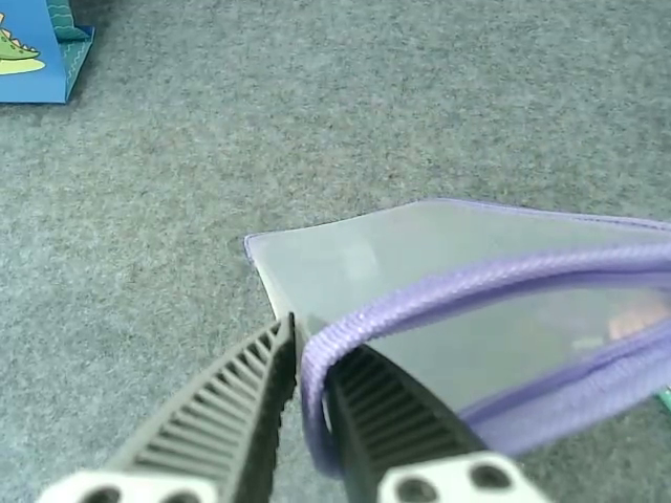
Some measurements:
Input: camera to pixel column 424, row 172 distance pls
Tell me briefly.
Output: Somewhere near 12.9 inches.
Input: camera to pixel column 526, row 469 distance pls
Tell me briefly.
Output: Somewhere near 9.9 inches.
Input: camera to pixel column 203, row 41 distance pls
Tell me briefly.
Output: Somewhere near 15.2 inches.
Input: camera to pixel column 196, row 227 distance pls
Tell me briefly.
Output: Somewhere near 12.6 inches.
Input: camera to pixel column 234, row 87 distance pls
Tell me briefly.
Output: Somewhere near 14.4 inches.
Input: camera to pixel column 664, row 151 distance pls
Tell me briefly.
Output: Somewhere near 12.7 inches.
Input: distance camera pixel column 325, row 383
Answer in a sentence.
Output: The camera is 4.4 inches from pixel column 325, row 383.
